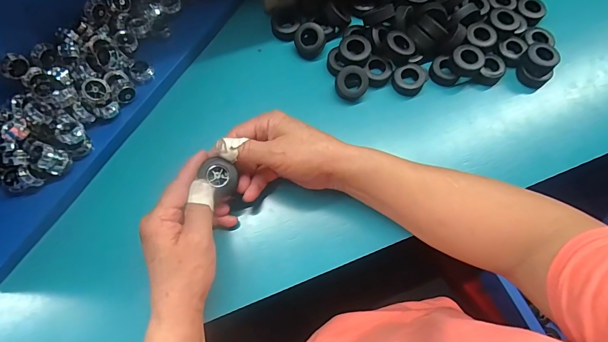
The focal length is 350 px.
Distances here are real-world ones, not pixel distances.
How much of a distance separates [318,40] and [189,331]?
0.345m

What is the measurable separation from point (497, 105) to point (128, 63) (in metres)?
0.438

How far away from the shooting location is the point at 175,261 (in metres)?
0.277

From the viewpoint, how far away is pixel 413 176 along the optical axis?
0.312 metres

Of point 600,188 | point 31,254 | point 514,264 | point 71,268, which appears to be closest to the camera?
point 514,264

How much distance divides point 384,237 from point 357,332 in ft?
0.453

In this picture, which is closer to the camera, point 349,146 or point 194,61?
point 349,146

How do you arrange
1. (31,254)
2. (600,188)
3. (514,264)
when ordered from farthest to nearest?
(600,188), (31,254), (514,264)

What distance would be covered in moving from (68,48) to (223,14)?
0.610 ft

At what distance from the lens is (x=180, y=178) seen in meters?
0.309

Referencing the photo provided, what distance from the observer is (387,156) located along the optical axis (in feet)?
1.056

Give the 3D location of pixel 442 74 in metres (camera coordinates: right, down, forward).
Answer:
(0.169, -0.118, 0.425)

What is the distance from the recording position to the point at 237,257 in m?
0.350

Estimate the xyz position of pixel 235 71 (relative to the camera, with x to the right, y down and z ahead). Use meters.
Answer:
(-0.087, -0.127, 0.442)

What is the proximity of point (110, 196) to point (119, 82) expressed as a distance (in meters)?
0.127

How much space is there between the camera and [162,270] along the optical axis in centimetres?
27.7

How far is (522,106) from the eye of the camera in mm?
431

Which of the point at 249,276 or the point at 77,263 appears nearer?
the point at 249,276

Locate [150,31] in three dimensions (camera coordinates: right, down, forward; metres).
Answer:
(-0.186, -0.169, 0.420)

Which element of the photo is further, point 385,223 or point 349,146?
point 385,223

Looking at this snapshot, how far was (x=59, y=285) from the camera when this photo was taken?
1.256 ft

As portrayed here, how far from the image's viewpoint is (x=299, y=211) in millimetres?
368

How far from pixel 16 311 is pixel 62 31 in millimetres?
280
